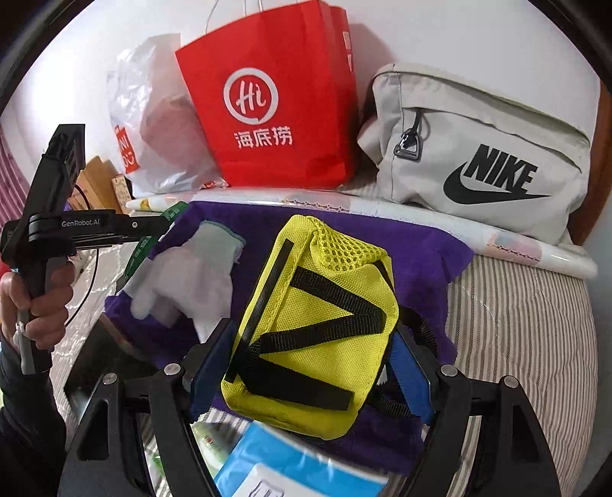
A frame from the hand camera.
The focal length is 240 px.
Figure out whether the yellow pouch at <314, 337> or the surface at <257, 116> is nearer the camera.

yellow pouch at <314, 337>

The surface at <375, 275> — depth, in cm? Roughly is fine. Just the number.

10

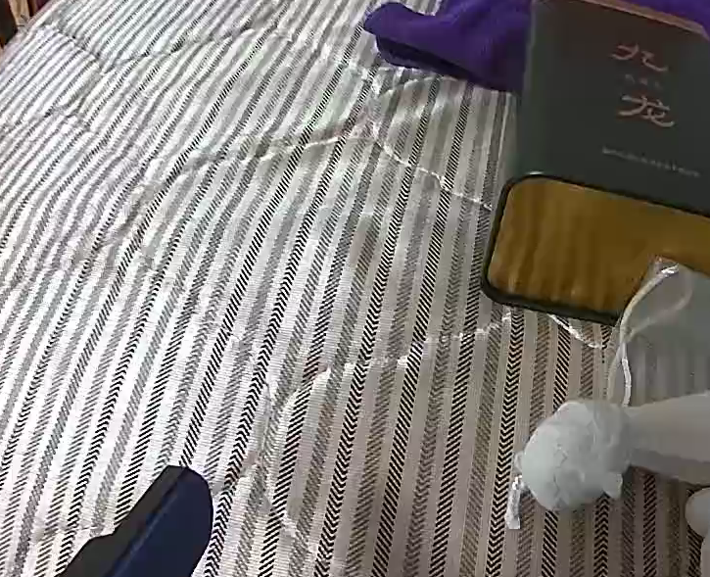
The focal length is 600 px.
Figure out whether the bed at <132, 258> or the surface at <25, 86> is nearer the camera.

bed at <132, 258>

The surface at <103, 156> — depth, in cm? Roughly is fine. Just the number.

25

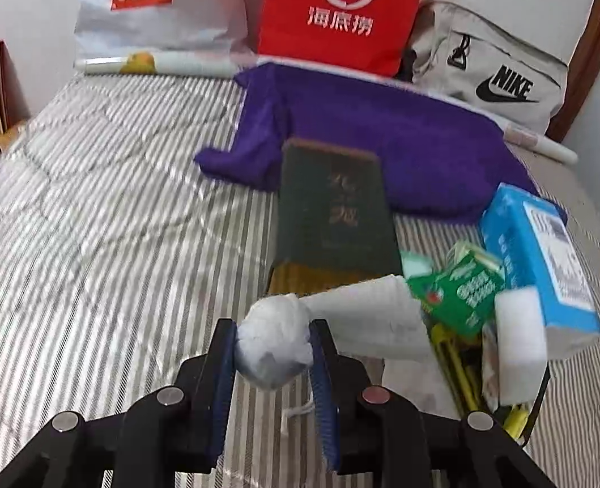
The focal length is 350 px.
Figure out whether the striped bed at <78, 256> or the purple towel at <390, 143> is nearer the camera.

striped bed

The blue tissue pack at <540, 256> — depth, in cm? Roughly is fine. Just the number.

24

